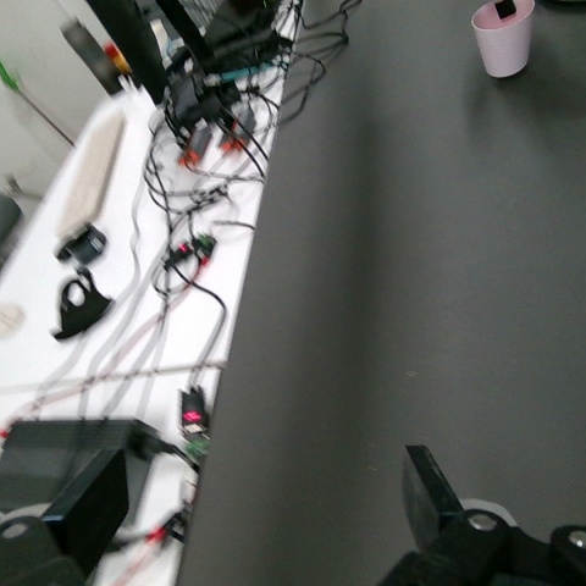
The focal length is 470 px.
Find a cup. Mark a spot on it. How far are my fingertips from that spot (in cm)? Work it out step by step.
Where the fingertips would meet: pixel (265, 477), depth ≈ 16.4 cm
Cup: pixel (503, 37), depth ≈ 65.4 cm
Ahead = object depth - fingertip depth = 65.4 - 16.4 = 49.0 cm
Right of the fingertips ≈ 30.0 cm
Down from the fingertips ≈ -42.7 cm
Straight-line distance = sqrt(ahead^2 + right^2 + down^2) = sqrt(49.0^2 + 30.0^2 + (-42.7)^2) = 71.6 cm
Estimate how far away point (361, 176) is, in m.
0.718
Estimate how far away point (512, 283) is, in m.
0.512
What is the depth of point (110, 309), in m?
0.820
